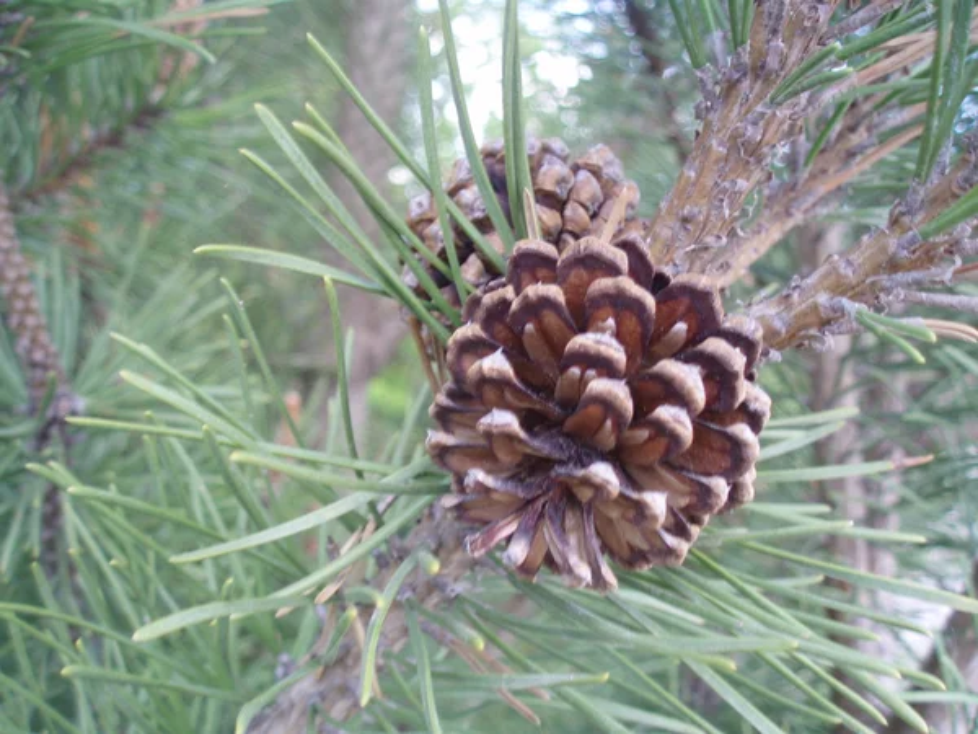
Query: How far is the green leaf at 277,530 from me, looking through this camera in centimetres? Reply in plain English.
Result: 17.5 centimeters.
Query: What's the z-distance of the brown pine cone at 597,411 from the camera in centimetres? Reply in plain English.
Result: Its depth is about 17.0 centimeters.
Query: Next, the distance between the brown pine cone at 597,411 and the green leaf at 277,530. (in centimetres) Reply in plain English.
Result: My estimate is 4.7 centimeters.
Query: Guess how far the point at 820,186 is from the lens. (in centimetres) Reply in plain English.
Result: 21.3 centimeters, roughly.
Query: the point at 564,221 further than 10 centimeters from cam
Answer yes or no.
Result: yes
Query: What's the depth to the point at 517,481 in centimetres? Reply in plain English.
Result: Close to 17.9 centimeters.
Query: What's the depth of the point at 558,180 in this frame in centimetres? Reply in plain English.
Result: Maybe 19.5 centimeters.
